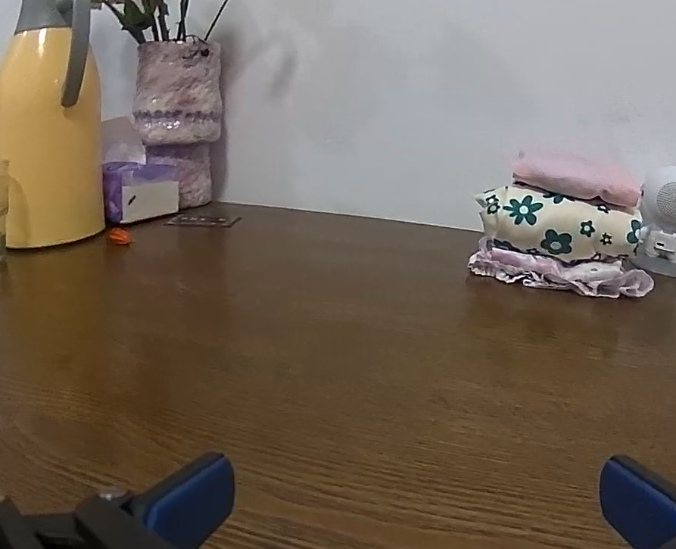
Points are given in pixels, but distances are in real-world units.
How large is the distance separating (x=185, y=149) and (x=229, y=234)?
7.62 inches

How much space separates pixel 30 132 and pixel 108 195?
0.147 metres

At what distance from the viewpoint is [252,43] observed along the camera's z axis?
77.6cm

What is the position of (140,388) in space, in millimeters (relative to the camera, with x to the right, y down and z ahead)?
(-115, 62, 306)

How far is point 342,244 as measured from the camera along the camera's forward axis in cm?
61.1

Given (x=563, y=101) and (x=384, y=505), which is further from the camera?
(x=563, y=101)

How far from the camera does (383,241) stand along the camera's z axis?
25.23 inches

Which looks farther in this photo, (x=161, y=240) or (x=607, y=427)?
(x=161, y=240)

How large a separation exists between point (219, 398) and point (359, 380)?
8.2cm

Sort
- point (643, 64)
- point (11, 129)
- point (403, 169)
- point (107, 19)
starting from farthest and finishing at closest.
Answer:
1. point (107, 19)
2. point (403, 169)
3. point (643, 64)
4. point (11, 129)

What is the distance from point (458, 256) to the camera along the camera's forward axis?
0.590 metres

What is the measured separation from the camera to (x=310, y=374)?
0.331 m

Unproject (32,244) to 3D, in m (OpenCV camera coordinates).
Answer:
(-0.344, -0.041, 0.567)

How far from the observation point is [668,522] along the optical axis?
0.093 metres

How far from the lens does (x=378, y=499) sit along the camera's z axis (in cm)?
22.4

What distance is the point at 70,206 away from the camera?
0.584 m

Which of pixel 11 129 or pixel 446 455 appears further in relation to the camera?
pixel 11 129

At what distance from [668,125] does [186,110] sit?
62.8 cm

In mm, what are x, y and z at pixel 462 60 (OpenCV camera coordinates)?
(152, -280, 683)

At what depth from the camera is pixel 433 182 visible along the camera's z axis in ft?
2.413

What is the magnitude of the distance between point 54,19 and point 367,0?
1.324ft

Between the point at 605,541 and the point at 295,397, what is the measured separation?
178 millimetres

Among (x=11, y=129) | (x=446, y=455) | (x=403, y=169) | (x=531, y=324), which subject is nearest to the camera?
(x=446, y=455)
